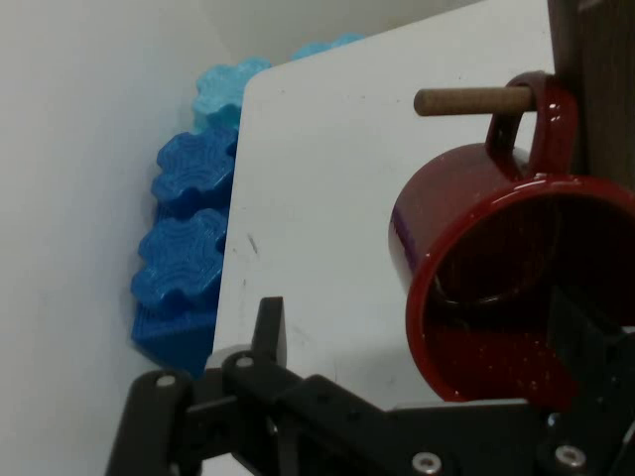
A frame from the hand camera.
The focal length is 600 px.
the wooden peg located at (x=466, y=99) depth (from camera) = 22cm
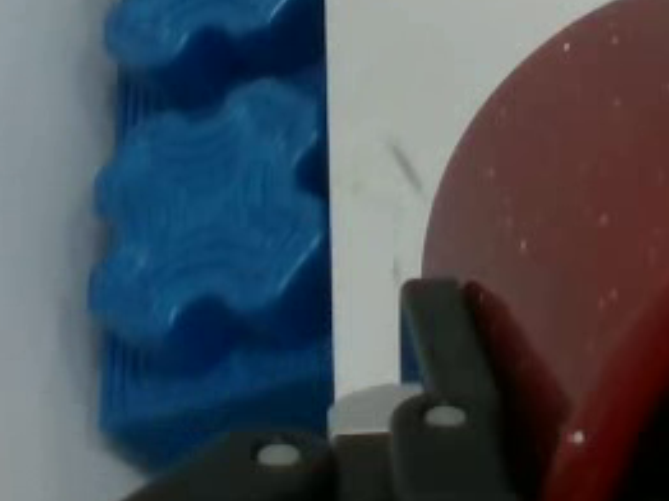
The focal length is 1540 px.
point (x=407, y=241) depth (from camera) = 57cm
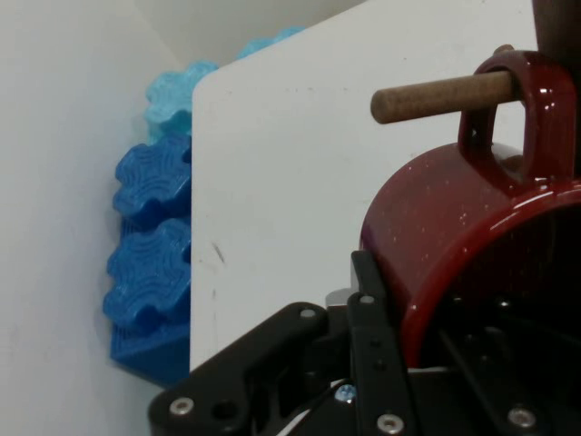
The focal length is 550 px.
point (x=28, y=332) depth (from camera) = 55cm
